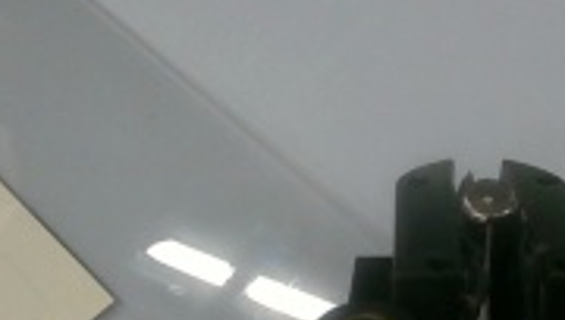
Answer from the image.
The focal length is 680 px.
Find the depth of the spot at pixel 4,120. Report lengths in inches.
Approx. 8.4in
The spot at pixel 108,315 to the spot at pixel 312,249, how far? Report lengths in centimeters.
Approx. 4.7cm
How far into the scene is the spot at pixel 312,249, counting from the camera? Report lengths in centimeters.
Approx. 15.9cm
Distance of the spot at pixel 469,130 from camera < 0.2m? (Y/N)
Y
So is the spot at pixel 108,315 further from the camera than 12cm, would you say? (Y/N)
Y
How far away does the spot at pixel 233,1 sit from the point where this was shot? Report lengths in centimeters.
Approx. 23.2cm
